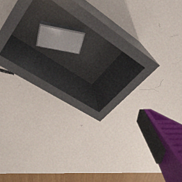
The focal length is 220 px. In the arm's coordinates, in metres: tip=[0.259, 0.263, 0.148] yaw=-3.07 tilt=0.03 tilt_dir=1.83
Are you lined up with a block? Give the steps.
Block: pixel (60, 37)
Spot straight below the gripper: (56, 41)
Error right in the picture ~ 0.003 m
Error up in the picture ~ 0.003 m
Picture right, in the arm's axes = (cos(yaw), sin(yaw)) = (cos(-3.07), sin(-3.07)) = (-0.997, -0.072)
Picture up, in the arm's axes = (-sin(yaw), cos(yaw)) = (0.072, -0.997)
Move = error right * picture right + error up * picture up = 0.003 * (-0.997, -0.072) + 0.003 * (0.072, -0.997) = (-0.003, -0.003) m
Target = tip + move = (0.259, 0.263) + (-0.003, -0.003) = (0.256, 0.260) m
Distance to move = sqrt((-0.003)**2 + (-0.003)**2) = 0.004 m
Lined up (within 0.02 m)? 0.004 < 0.02, so yes
